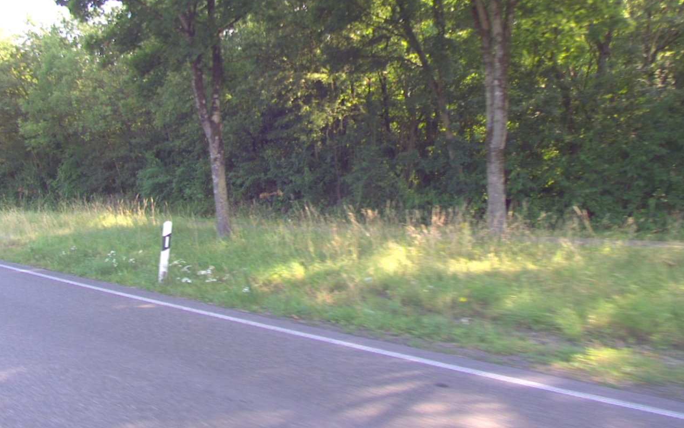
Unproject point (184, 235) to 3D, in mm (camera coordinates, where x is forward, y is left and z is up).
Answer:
(14036, 4178, -574)

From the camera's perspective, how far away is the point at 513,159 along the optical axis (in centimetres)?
1992

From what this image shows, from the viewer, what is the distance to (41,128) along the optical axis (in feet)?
86.1

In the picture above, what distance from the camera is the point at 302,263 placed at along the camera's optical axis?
9.23 m

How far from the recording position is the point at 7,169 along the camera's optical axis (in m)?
32.5

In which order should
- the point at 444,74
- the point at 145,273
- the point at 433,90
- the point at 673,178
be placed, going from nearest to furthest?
the point at 145,273, the point at 673,178, the point at 444,74, the point at 433,90

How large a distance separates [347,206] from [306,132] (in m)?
3.42

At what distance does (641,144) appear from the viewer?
56.2 ft

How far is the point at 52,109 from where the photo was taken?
85.1 feet

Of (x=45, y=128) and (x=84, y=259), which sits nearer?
(x=84, y=259)

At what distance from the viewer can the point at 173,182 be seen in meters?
24.9

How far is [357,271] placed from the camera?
350 inches

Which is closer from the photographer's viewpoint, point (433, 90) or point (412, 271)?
point (412, 271)

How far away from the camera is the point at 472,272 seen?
8.24m

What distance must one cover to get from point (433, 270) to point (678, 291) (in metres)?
2.91

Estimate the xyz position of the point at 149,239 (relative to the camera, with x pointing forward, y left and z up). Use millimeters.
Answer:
(13000, 4774, -604)

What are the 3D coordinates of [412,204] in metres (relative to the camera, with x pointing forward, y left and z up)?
(18.20, -2.26, 0.30)

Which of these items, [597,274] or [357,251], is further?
[357,251]

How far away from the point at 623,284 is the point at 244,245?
23.4 feet

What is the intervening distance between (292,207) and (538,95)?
990 cm

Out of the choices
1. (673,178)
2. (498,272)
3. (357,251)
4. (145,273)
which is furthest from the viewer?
(673,178)

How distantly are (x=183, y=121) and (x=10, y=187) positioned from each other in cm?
1557

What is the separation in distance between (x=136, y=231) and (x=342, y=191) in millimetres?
10593
